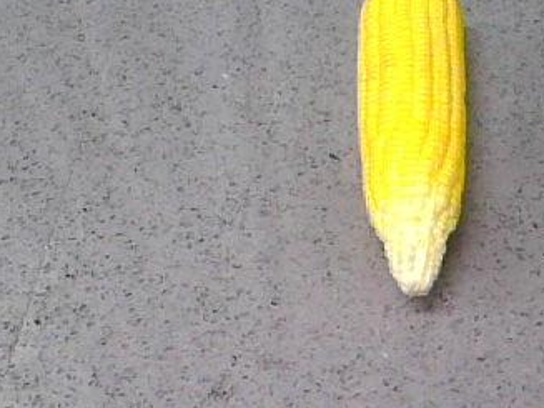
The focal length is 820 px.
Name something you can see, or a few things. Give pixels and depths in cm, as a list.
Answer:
- corn (413, 114): 34.5 cm

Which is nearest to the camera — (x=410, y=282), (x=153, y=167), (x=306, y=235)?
(x=410, y=282)

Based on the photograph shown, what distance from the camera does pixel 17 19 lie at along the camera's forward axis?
47.6 cm

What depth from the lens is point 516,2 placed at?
1.522 ft

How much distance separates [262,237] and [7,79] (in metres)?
0.172

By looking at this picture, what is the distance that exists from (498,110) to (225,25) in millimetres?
158

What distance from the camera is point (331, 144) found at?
399 mm

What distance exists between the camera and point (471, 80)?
0.423m

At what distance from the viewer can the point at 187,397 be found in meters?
0.314

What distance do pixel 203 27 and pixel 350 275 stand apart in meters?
0.187

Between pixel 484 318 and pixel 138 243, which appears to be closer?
pixel 484 318

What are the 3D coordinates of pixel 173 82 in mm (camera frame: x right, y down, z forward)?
(-50, -62, 435)

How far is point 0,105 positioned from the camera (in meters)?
0.429

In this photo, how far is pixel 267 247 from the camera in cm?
35.9

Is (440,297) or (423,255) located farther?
(440,297)

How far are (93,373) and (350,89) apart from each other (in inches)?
7.68

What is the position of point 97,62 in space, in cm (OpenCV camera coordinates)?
(-9.1, -7.4, 44.8)

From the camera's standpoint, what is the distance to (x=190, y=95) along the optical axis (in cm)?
42.8
